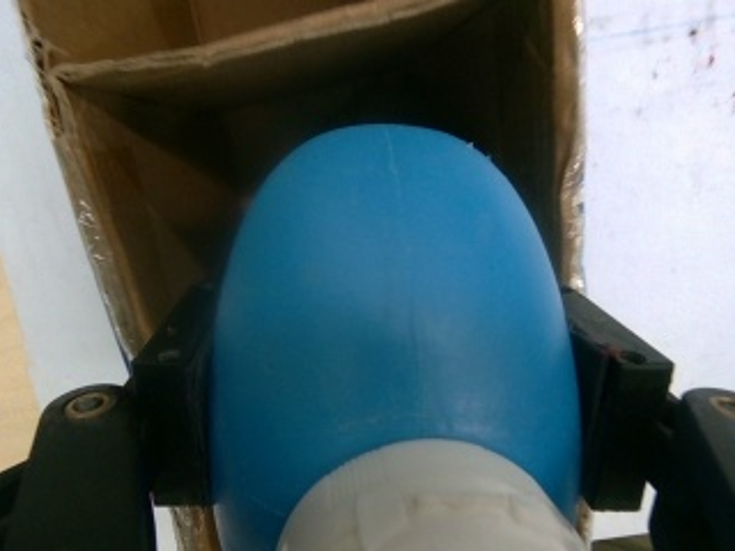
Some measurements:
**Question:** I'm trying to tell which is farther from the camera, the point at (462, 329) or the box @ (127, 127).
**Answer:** box @ (127, 127)

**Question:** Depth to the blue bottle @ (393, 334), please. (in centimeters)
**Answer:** 7.0

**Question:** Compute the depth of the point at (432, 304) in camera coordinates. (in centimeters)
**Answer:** 7.2

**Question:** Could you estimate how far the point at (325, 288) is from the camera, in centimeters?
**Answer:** 7.2

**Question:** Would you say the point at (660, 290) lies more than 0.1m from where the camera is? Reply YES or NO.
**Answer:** YES

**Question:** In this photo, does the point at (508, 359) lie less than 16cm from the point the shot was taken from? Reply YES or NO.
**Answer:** YES

